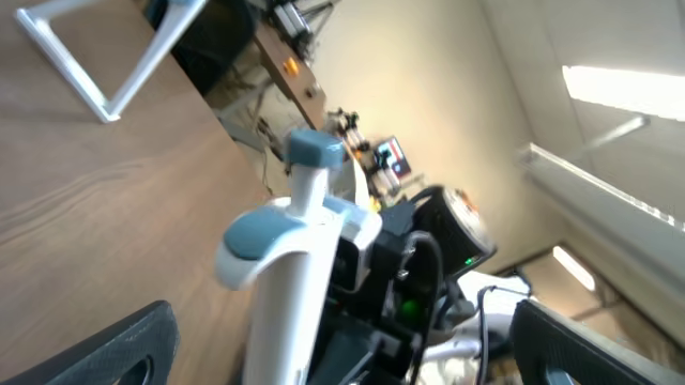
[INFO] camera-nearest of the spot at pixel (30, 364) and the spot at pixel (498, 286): The spot at pixel (30, 364)
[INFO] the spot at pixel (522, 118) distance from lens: 330cm
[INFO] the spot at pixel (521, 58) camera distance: 287cm
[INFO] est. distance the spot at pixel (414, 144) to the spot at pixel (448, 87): 61cm
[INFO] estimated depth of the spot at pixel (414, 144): 341cm
